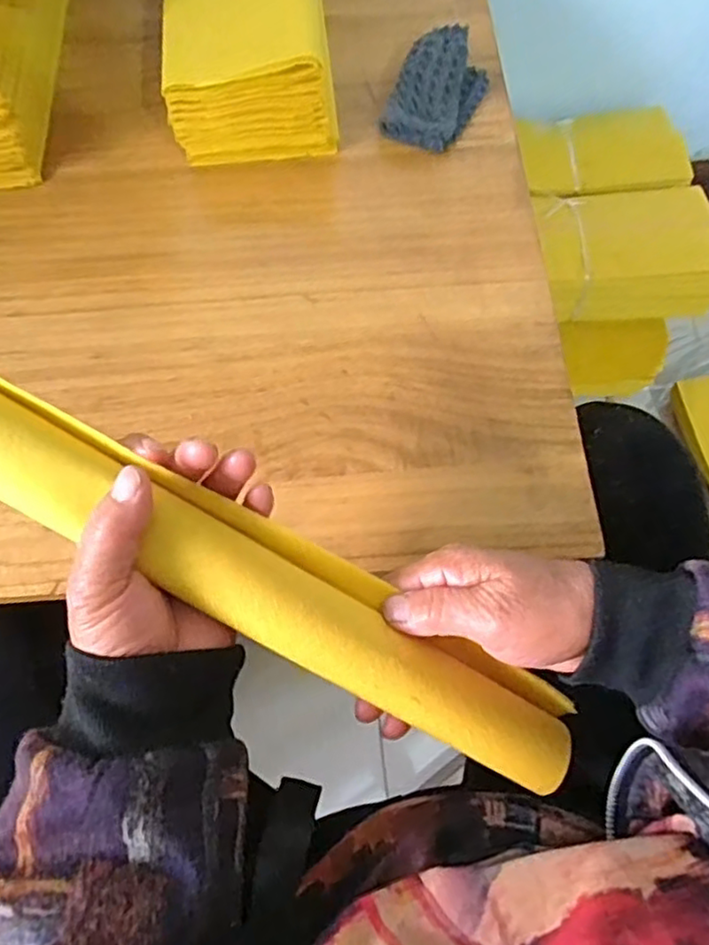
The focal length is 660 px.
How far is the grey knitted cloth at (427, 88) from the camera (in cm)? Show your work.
Edge pixels: (465, 26), (414, 147)
Real span ≈ 11.1 cm
Span in the image = √((465 - 414)² + (147 - 26)²) = 131 px
Depth = focal length × real span / span in the image = 660 × 11.1 / 131 = 55.9 cm
